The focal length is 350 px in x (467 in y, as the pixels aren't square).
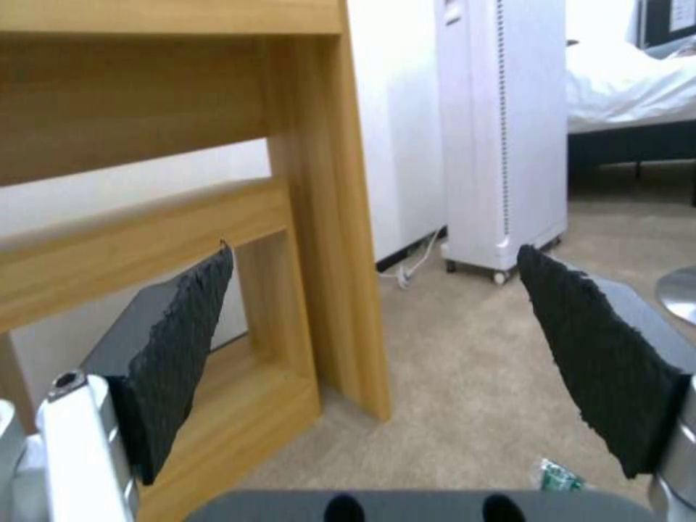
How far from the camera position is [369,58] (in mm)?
1557

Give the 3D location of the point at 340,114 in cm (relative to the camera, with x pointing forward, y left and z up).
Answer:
(69.4, 1.7, 20.9)

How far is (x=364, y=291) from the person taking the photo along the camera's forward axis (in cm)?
76.5

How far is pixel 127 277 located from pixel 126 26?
304 mm

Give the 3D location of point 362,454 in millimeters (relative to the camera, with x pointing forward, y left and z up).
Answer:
(765, -29, -327)

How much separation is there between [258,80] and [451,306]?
847 mm

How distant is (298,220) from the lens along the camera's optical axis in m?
0.91

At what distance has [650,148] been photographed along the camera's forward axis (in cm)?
191.8

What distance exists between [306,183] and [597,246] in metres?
1.32

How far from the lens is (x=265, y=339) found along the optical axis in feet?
3.33

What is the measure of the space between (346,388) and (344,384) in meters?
0.01

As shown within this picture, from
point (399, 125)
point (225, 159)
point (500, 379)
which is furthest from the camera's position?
point (399, 125)

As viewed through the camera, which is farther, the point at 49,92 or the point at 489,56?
the point at 489,56

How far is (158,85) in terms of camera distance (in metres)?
0.77

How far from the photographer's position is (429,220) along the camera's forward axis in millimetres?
1910

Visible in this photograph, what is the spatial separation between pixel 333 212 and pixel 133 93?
46.1cm

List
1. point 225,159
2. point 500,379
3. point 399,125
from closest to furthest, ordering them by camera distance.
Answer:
point 500,379, point 225,159, point 399,125

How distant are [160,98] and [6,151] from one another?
275mm

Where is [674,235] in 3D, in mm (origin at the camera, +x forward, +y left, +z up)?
(1427, -1339, 60)

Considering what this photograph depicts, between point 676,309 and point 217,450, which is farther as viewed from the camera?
point 676,309

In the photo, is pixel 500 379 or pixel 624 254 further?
pixel 624 254

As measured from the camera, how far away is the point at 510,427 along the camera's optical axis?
2.460 ft

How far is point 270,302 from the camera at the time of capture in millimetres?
931
